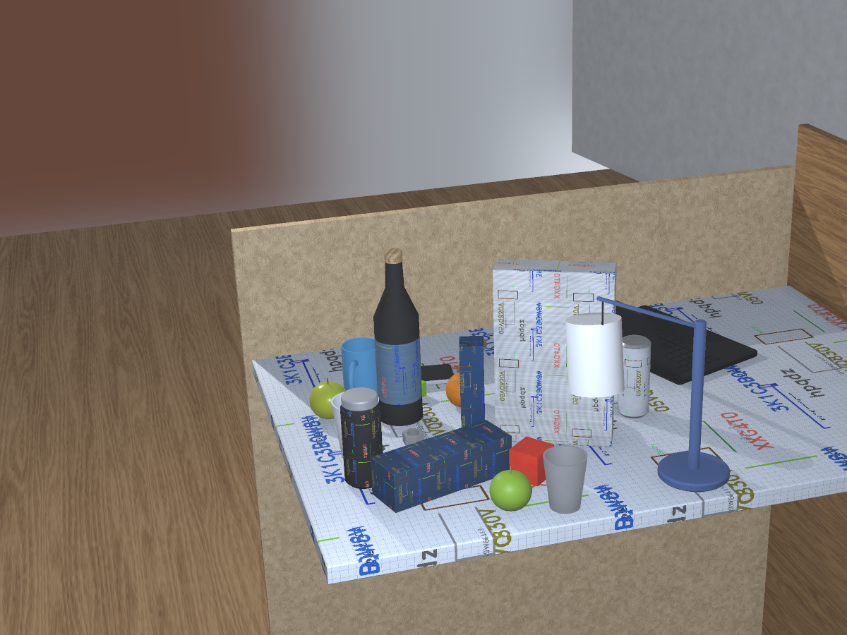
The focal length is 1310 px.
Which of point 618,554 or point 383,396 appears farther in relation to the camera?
point 618,554

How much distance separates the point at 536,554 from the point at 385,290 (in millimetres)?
975

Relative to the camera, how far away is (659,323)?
256.7 centimetres

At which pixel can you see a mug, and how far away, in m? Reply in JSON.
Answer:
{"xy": [359, 363], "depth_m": 2.275}

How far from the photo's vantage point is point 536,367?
6.885 feet

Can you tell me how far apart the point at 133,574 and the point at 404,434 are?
1.659 meters

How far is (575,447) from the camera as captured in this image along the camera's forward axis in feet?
6.403

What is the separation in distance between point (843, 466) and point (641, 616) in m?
1.105

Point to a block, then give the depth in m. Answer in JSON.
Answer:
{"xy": [529, 458], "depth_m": 2.009}

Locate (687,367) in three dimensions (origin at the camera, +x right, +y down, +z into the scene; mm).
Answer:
(476, 91, 2369)

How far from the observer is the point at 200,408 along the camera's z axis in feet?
14.718

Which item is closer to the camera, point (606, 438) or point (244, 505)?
point (606, 438)

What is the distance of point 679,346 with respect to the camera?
2457mm

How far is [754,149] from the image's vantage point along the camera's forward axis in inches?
230.80

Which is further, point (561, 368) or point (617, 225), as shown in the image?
point (617, 225)

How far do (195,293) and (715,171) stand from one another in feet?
8.157

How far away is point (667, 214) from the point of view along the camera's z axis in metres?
2.676

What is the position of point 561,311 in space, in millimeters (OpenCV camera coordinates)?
(216, -9, 2054)

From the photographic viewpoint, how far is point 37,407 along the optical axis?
454.4cm
